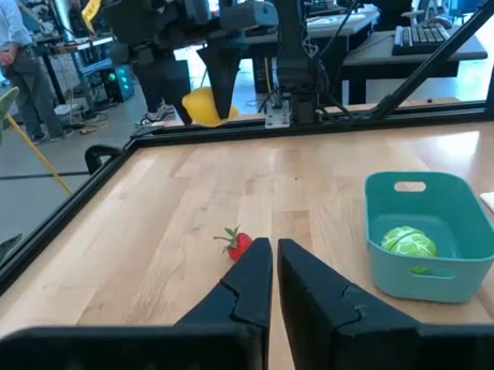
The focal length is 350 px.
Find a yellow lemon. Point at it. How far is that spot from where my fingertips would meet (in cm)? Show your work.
Where the fingertips would meet: pixel (276, 257), depth ≈ 11.0 cm
Yellow lemon: pixel (197, 101), depth ≈ 36.0 cm
Ahead = object depth − fingertip depth = 36.0 − 11.0 = 25.0 cm
Right of the fingertips ≈ -5.9 cm
Down from the fingertips ≈ -11.8 cm
Total distance = √(ahead² + right² + down²) = √(25.0² + (-5.9)² + (-11.8)²) = 28.3 cm
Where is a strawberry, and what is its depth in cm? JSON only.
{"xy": [240, 240], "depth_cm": 37.9}
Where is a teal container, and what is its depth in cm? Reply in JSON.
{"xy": [440, 209], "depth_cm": 39.2}
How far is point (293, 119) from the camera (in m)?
0.704
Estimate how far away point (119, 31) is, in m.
0.302
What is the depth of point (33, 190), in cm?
256.9
